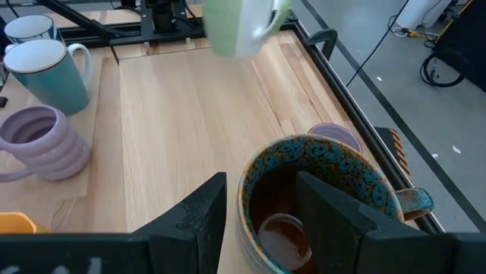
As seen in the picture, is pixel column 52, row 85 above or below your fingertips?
In the picture, pixel column 52, row 85 is above the fingertips.
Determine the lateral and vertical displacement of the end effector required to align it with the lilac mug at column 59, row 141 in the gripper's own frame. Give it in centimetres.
To center the lilac mug at column 59, row 141 on the tool axis, the gripper moves 27.9 cm left and 7.6 cm down.
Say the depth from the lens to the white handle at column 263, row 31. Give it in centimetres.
That's 29.7 cm.
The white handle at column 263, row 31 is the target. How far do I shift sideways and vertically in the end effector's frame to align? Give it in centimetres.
The gripper should go 1.7 cm right and 7.2 cm up.
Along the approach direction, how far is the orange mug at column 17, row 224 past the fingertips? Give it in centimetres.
About 14.6 cm.
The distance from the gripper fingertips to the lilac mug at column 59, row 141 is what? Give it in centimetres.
I estimate 37.8 cm.
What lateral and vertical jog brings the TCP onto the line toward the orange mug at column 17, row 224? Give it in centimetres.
Slide 27.9 cm left and 14.4 cm down.
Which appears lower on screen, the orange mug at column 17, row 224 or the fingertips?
The orange mug at column 17, row 224 is lower in the shot.
